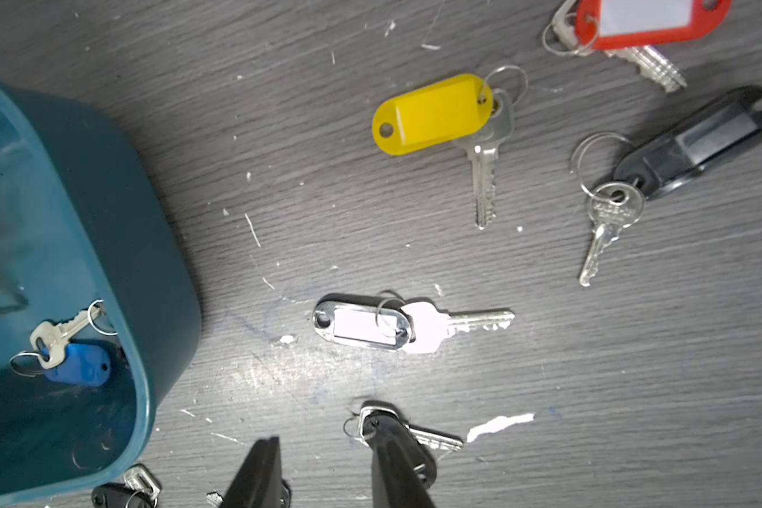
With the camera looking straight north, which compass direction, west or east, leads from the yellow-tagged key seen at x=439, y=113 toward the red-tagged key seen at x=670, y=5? east
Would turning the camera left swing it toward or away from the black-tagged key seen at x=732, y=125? away from
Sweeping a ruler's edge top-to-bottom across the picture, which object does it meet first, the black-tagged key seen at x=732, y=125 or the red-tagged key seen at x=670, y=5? the red-tagged key
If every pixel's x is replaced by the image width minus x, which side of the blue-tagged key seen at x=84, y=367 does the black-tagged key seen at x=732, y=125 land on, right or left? left
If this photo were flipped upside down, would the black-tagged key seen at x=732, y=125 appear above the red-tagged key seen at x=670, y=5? yes
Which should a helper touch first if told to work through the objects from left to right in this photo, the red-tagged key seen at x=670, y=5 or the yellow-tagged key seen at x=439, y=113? the yellow-tagged key
